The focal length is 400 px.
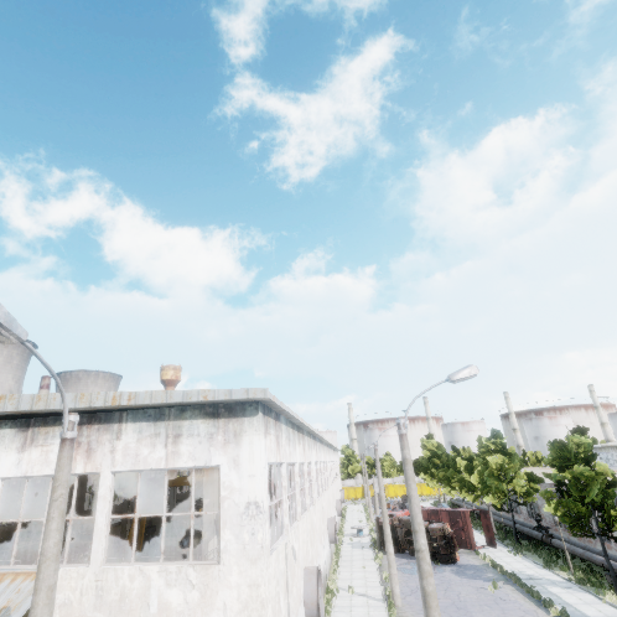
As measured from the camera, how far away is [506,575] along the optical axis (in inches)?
1155

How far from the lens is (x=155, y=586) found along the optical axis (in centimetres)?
1151

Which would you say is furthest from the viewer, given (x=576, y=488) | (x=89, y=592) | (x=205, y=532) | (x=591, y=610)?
(x=576, y=488)

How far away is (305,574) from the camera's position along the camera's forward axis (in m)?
18.6

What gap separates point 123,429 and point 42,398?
10.0 feet

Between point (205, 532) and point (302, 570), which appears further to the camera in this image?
point (302, 570)

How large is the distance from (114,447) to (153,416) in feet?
5.18

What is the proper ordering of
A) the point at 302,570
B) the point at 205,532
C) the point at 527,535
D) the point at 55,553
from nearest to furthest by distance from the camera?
the point at 55,553 → the point at 205,532 → the point at 302,570 → the point at 527,535

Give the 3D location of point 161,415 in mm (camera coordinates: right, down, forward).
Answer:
(-5031, 3696, 13228)

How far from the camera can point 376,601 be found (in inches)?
995

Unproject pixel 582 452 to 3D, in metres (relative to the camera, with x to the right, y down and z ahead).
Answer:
(16.76, 9.00, 26.22)

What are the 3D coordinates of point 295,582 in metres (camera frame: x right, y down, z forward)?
(-0.62, 11.04, 16.29)

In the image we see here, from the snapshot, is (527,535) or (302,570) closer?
(302,570)

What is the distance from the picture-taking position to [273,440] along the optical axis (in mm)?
14805

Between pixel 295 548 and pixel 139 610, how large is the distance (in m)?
7.39

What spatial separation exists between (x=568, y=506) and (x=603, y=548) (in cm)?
258

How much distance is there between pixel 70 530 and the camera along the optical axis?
12.4m

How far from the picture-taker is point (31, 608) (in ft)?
19.5

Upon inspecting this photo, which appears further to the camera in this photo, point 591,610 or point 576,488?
point 576,488

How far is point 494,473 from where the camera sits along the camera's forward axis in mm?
39397

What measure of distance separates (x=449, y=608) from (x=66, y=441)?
2542 cm

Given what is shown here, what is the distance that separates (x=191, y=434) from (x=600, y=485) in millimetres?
25561

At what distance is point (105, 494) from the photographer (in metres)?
12.5
